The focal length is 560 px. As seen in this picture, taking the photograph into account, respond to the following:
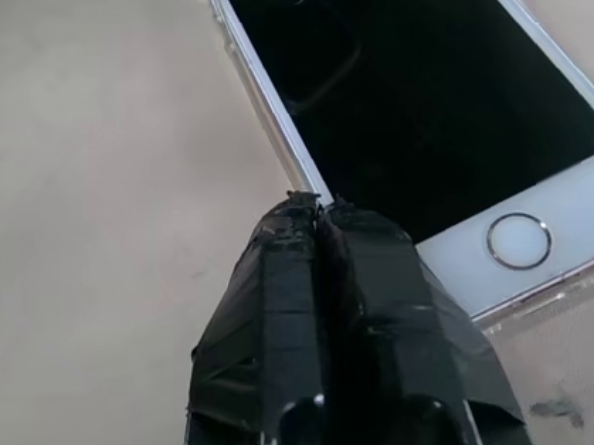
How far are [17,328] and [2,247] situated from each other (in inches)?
0.83

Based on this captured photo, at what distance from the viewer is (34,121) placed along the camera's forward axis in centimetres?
14.2

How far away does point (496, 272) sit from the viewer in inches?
4.17

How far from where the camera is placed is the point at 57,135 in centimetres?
14.0

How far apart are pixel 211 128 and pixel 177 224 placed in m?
0.025

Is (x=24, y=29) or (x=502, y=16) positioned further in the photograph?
(x=24, y=29)

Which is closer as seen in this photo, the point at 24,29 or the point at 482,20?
the point at 482,20

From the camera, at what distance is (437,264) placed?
10.8cm

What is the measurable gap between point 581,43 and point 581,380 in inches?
2.65

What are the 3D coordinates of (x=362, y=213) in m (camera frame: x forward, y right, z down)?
(0.092, 0.011, -0.002)

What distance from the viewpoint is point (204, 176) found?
12.8cm

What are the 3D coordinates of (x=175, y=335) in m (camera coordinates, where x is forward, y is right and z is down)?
(0.119, -0.026, 0.024)

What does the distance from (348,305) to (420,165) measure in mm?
53

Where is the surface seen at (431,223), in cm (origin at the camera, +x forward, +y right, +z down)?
(11.0, 2.6, 0.0)

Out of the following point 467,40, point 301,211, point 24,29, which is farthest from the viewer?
point 24,29

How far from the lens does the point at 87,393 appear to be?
118mm

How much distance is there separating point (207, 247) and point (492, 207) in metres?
0.059

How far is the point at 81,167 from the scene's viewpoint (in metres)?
0.135

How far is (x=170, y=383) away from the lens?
11.6 centimetres

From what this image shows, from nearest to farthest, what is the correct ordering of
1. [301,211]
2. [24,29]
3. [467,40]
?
1. [301,211]
2. [467,40]
3. [24,29]

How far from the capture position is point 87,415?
0.117 m

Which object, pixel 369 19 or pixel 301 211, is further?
pixel 369 19
